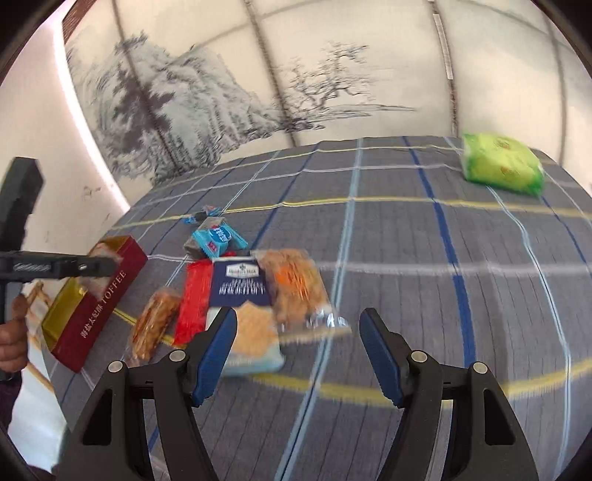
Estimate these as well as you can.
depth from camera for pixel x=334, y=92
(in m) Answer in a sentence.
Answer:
In this image, the depth of pixel x=334, y=92 is roughly 0.511 meters.
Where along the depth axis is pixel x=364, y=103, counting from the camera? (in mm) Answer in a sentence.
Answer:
Along the camera's viewing axis, pixel x=364, y=103 is 507 millimeters out.
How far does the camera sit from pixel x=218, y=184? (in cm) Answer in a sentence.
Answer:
Measured from the camera, pixel x=218, y=184 is 47.3 centimeters away.
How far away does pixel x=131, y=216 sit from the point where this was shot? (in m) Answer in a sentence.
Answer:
From where the picture was taken, pixel x=131, y=216 is about 0.557 meters away.
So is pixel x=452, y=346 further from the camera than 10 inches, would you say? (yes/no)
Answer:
No.
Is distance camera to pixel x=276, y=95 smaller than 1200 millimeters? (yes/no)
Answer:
Yes.
